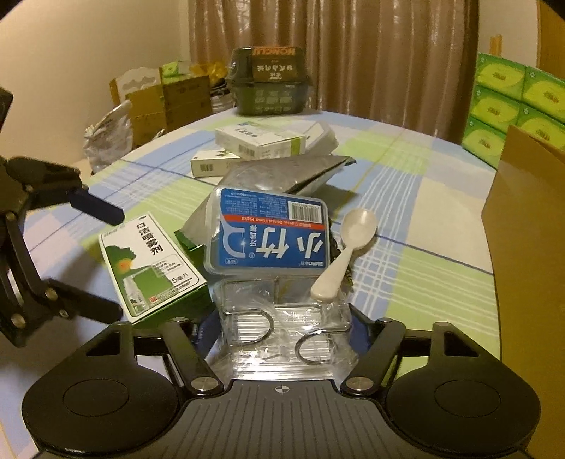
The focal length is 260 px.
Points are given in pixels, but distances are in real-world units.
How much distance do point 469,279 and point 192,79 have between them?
1382mm

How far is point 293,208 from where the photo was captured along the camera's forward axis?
173mm

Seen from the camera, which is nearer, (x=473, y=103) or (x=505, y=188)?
(x=505, y=188)

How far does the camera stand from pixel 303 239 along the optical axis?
17.0 cm

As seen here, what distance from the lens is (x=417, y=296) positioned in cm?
18.6

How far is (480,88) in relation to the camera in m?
0.37

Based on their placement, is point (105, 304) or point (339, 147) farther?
point (339, 147)

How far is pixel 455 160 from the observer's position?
414 mm

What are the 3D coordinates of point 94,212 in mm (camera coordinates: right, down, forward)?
(-158, -27, 182)

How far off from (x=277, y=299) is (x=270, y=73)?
1.825 ft

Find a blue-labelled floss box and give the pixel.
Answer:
(272, 237)

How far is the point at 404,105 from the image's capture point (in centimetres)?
117.4

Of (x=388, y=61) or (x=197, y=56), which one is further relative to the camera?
(x=197, y=56)

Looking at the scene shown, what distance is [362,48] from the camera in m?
1.08

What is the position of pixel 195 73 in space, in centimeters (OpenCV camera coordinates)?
(-48.6, -96.4, 121.4)

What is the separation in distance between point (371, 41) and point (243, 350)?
1.55 meters

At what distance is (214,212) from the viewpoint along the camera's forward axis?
15.1 cm

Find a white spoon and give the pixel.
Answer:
(346, 254)

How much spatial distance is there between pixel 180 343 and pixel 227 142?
1.009 ft
